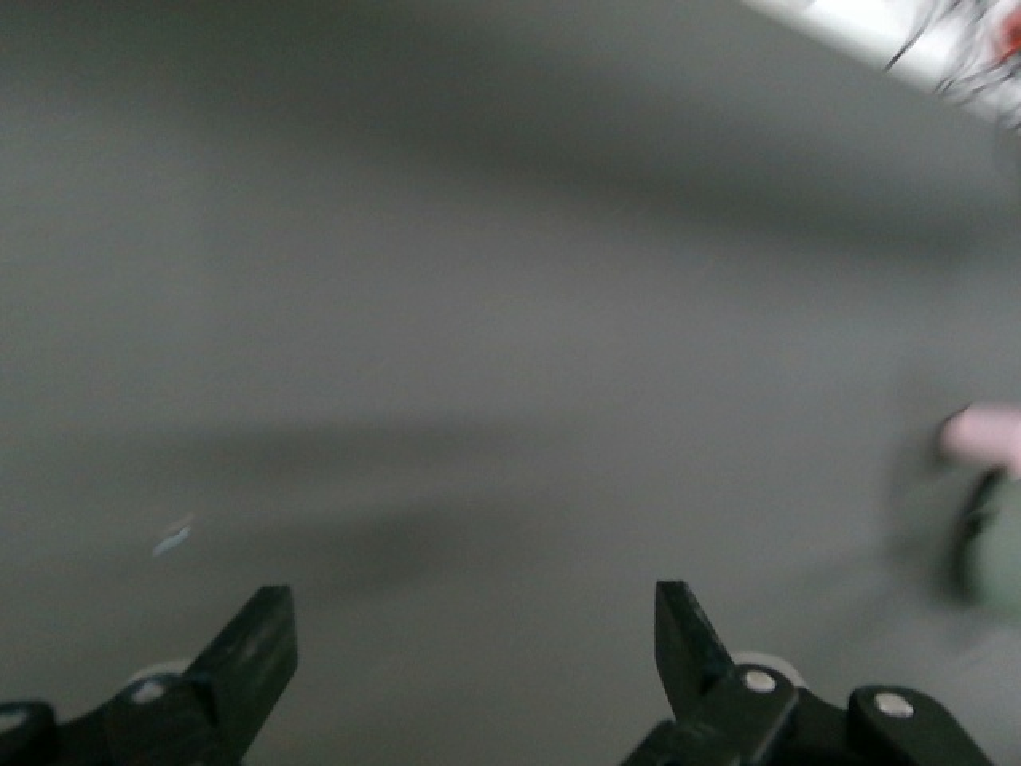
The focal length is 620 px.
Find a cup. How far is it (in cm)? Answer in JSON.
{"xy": [985, 434], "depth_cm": 83.8}
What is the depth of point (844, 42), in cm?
62.3
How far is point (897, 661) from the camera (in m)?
0.818
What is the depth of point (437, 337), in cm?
42.2
